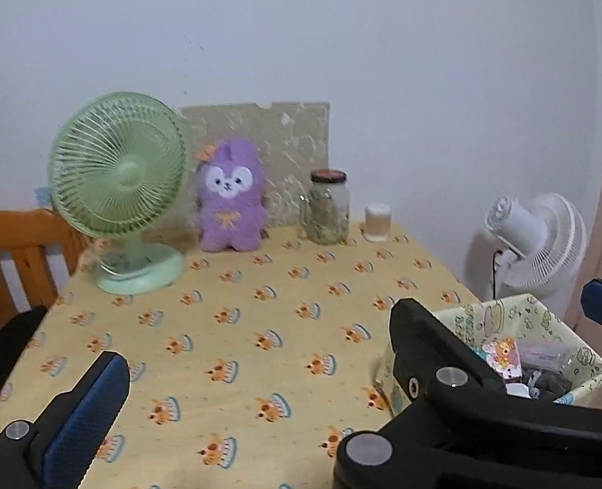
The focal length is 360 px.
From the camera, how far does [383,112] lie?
751 mm

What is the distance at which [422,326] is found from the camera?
0.304 feet

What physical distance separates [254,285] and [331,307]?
0.440 ft

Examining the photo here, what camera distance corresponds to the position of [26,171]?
24.39 inches

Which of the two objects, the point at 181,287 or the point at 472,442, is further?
the point at 181,287

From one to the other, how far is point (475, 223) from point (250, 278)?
0.674 meters

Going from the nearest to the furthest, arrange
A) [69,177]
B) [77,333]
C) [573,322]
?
[69,177], [77,333], [573,322]

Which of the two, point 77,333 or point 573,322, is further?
point 573,322

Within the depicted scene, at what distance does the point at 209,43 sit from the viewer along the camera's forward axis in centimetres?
61.9

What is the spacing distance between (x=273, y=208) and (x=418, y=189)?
1.182 feet

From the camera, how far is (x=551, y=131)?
85.4 centimetres

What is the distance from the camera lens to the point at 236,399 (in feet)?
1.163

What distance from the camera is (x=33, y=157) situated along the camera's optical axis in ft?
2.013

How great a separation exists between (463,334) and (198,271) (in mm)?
447

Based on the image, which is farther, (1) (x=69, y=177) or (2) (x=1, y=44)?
(2) (x=1, y=44)

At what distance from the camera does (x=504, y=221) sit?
2.392 ft

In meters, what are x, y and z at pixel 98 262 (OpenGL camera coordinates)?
(-0.405, -0.035, -0.632)

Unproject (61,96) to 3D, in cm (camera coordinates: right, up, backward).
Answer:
(-50.0, 32.2, -58.2)

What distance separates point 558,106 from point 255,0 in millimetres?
915

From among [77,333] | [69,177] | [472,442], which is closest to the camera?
[472,442]

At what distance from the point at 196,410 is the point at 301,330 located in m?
0.183

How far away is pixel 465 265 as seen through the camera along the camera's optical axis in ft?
3.176

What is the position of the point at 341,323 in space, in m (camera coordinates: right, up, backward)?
(0.057, -0.109, -0.482)
